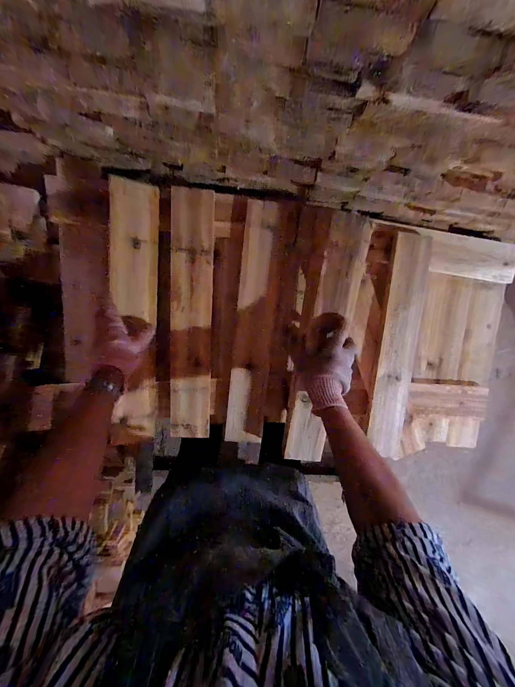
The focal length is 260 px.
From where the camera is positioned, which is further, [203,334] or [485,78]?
[203,334]

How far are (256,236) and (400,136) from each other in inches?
11.09

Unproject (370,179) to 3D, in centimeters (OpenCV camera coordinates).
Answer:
(18.8, -27.4, 43.1)

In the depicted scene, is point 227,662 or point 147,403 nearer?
point 227,662

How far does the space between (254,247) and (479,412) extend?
694 mm

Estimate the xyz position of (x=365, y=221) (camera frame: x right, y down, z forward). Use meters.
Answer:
(0.204, -0.231, 0.488)

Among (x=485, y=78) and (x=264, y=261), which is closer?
(x=485, y=78)

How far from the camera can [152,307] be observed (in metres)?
0.532

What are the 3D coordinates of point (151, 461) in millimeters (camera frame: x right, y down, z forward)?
(-219, 244, 533)

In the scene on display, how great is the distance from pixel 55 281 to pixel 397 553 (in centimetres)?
74.8

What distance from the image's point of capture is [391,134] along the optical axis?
13.00 inches

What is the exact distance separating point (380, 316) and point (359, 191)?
0.828ft

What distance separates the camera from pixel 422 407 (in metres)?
0.617

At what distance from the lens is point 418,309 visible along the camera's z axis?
56.1cm

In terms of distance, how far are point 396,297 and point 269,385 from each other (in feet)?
1.099

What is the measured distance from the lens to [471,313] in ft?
2.081

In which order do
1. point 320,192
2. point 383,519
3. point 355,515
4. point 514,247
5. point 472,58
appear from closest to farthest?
point 472,58, point 383,519, point 355,515, point 320,192, point 514,247

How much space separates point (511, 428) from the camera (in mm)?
1691

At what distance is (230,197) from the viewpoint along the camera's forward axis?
1.737 feet

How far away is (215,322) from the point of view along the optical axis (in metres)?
0.560

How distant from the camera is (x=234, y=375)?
570 millimetres

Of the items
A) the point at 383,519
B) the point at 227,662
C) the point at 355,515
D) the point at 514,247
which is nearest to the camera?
the point at 227,662

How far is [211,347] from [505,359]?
1.675m
